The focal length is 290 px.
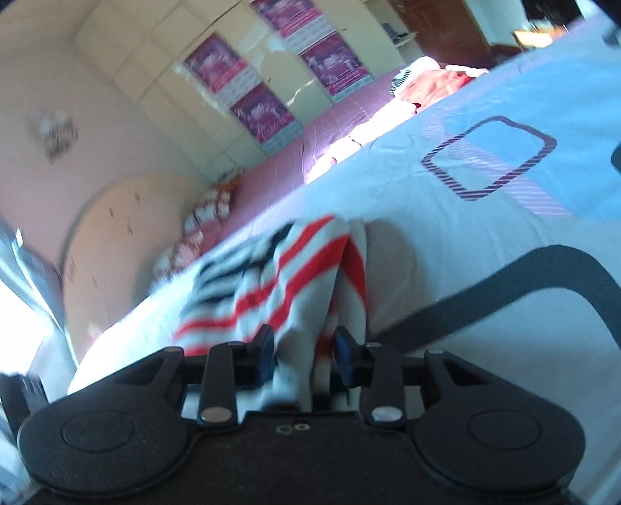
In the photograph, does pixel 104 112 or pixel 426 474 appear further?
pixel 104 112

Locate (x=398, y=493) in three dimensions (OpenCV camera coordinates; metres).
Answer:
(0.017, 0.042, 0.039)

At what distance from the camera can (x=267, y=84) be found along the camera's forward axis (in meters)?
2.109

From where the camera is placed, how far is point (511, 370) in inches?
4.55

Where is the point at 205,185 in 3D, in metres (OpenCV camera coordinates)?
(-0.925, -0.749, 2.531)

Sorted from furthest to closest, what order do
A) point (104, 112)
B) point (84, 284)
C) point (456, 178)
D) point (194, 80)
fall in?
point (194, 80), point (104, 112), point (84, 284), point (456, 178)

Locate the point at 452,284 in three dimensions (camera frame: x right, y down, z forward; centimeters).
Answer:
(9.9, 1.3, 17.5)

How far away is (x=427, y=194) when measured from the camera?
0.805ft

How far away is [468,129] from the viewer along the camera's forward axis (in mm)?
259

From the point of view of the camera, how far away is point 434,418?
2.13 inches

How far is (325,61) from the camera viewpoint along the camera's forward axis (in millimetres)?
1986

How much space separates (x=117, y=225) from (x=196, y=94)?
141.9cm

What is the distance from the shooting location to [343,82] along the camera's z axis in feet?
6.907

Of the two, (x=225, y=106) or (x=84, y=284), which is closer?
(x=84, y=284)

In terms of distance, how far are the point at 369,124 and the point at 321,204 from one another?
0.932m

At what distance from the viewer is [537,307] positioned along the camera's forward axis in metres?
0.123

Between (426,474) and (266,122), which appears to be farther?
(266,122)

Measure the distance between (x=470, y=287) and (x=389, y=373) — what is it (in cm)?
12.1

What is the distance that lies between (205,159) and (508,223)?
277.1 centimetres

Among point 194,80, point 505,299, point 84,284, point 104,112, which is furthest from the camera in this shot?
point 194,80

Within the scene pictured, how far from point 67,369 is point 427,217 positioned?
1477 millimetres

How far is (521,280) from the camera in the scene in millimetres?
140

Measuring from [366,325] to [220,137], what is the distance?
8.656ft
